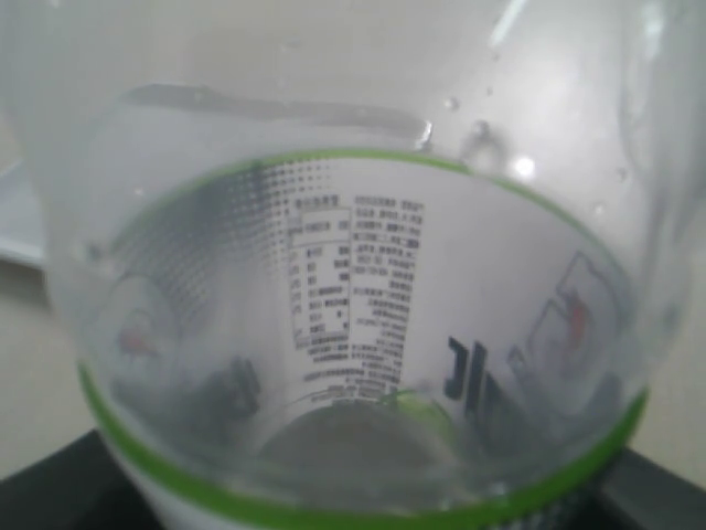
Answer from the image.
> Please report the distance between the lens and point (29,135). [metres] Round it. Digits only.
0.42
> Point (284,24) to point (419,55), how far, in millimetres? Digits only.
120
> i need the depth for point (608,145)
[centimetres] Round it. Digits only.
32
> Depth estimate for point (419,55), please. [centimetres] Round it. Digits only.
43
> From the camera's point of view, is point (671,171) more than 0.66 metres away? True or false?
False
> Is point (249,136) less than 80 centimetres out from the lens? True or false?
True
